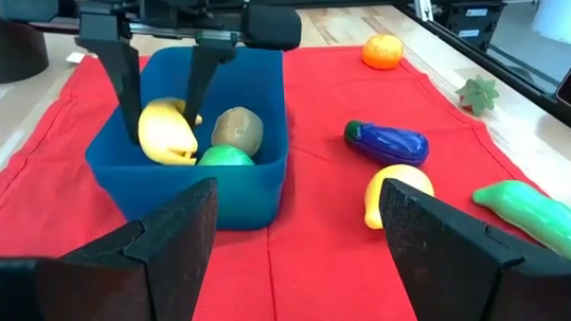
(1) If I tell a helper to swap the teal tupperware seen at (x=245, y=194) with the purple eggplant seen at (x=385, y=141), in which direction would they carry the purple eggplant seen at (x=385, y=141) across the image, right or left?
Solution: Left.
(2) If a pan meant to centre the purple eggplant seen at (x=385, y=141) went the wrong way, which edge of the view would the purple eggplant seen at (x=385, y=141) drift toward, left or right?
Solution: Right.
